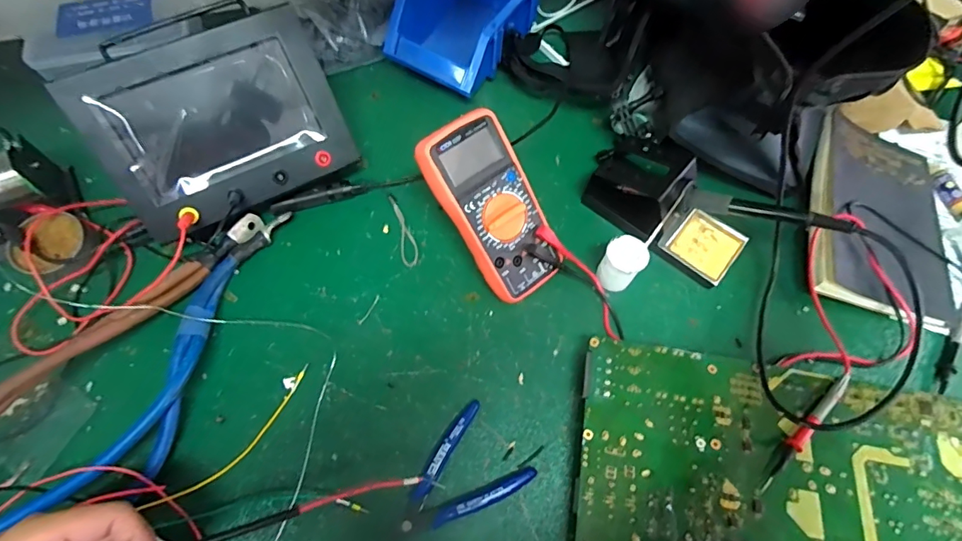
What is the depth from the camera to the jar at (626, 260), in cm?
45.5
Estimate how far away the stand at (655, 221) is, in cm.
47.6
